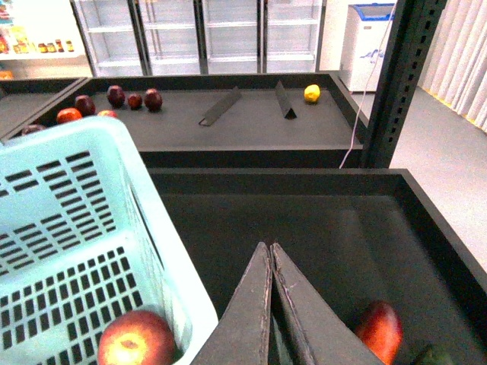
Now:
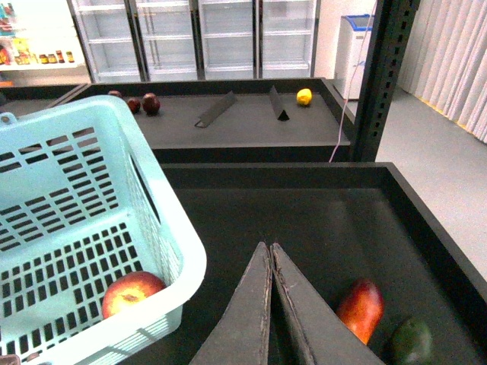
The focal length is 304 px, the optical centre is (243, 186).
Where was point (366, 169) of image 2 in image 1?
[380, 177]
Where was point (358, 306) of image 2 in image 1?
[376, 334]
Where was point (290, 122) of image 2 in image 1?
[297, 120]
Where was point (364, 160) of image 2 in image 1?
[378, 165]
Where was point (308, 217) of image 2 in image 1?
[318, 228]
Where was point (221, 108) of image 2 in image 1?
[226, 104]
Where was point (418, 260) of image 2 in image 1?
[436, 277]
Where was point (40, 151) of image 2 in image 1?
[30, 178]
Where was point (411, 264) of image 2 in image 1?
[428, 281]
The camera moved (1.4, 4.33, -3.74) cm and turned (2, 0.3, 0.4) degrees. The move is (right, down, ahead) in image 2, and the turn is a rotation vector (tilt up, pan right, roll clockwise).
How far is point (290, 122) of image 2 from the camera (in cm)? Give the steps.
In image 1: (297, 120)
Lens distortion: small
With the camera's turn undone = (297, 120) rotated by (-2, -0.3, -0.4) degrees = (295, 131)
Parallax in y = 131 - 122 = 9 px, too small to triangulate
Estimated depth: about 120.3 cm
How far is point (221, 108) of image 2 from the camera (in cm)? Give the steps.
In image 1: (226, 104)
Lens distortion: small
With the camera's turn undone = (226, 104) rotated by (-2, -0.3, -0.4) degrees = (224, 115)
Parallax in y = 115 - 108 = 7 px, too small to triangulate
Estimated depth: about 132.3 cm
